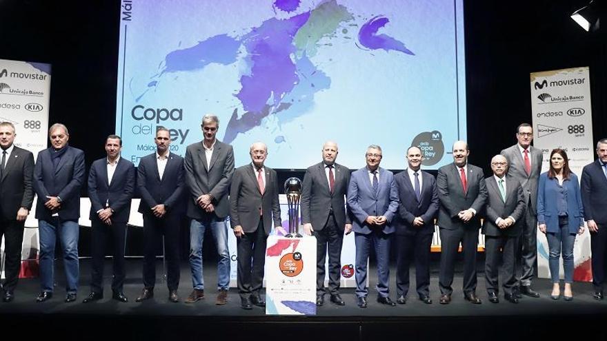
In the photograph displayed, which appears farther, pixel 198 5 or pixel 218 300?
pixel 198 5

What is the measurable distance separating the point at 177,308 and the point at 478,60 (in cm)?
511

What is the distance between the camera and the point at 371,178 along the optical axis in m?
4.39

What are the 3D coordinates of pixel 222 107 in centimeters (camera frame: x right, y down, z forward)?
(-101, -78, 602)

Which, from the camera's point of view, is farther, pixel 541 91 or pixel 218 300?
pixel 541 91

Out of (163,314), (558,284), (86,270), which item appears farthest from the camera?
(86,270)

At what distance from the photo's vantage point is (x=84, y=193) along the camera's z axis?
270 inches

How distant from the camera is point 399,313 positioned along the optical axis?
386 centimetres

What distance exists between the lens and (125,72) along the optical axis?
19.5 feet

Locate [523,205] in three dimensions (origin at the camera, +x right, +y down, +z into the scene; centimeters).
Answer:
(200, 32, 439)

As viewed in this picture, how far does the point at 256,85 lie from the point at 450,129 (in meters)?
2.49

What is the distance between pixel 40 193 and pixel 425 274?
11.3ft

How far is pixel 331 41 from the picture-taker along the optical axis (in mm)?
6117

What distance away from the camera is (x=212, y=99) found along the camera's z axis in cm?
601

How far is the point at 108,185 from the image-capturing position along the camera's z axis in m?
4.25

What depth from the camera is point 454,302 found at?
430 centimetres

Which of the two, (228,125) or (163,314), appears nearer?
(163,314)

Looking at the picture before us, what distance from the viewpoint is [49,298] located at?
421cm

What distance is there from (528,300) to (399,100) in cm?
282

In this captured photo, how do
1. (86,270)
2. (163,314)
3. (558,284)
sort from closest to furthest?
(163,314), (558,284), (86,270)

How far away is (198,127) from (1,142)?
2.25 meters

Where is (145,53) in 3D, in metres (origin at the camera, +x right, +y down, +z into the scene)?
(-1.96, -1.45, 5.98)

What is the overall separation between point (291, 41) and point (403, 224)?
294cm
